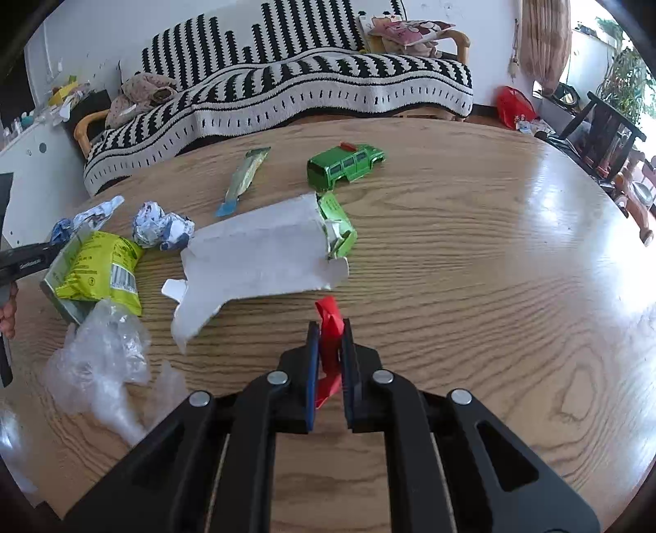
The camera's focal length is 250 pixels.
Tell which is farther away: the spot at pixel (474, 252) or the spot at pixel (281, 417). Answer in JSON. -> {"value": "spot at pixel (474, 252)"}
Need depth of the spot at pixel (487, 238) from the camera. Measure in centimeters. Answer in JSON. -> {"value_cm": 16.6}
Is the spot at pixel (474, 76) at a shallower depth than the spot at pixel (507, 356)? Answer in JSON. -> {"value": false}
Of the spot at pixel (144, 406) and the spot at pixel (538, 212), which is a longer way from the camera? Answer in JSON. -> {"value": "spot at pixel (538, 212)"}
